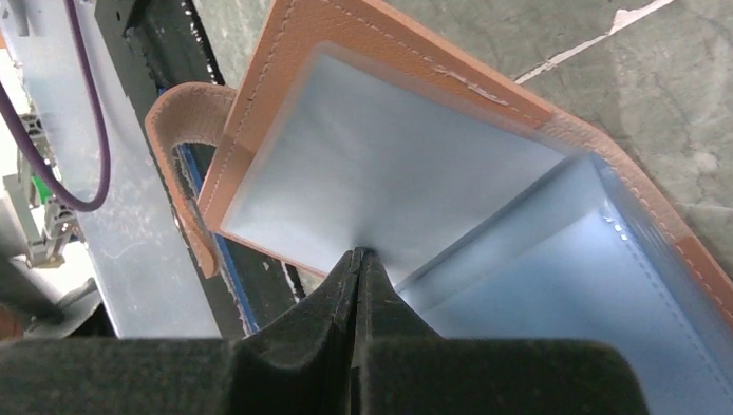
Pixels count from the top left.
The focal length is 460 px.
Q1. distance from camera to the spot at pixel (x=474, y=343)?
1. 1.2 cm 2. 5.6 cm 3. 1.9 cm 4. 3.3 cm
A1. 4. 3.3 cm

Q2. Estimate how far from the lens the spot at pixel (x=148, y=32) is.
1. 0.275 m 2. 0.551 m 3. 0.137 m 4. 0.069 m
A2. 1. 0.275 m

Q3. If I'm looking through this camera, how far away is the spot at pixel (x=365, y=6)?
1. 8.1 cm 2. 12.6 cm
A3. 1. 8.1 cm

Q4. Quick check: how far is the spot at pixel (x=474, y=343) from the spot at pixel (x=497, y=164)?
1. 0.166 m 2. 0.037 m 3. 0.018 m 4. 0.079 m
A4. 4. 0.079 m

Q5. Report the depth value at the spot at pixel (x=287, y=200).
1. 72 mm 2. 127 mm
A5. 2. 127 mm

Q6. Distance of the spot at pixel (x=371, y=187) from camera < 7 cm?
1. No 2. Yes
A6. 1. No

